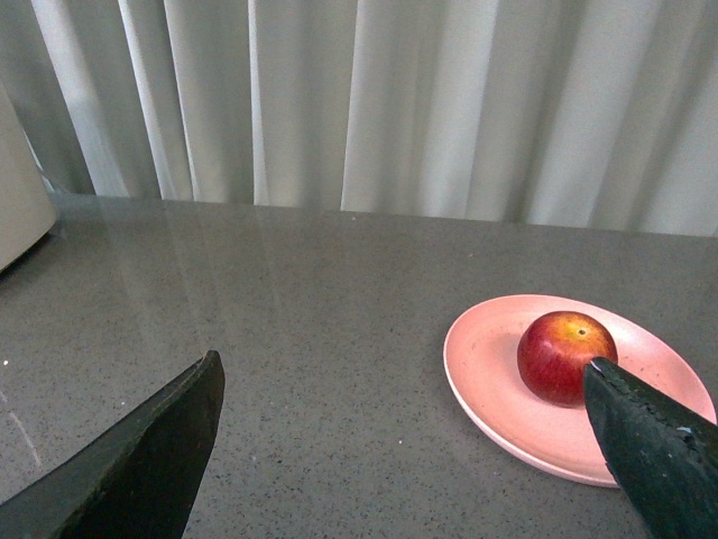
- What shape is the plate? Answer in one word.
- Round
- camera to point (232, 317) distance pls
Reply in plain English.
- 51.2 centimetres from the camera.
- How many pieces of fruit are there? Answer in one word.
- One
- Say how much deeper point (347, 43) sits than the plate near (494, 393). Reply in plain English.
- It's 22.5 centimetres deeper.
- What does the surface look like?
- It is a dark grey, speckled tabletop.
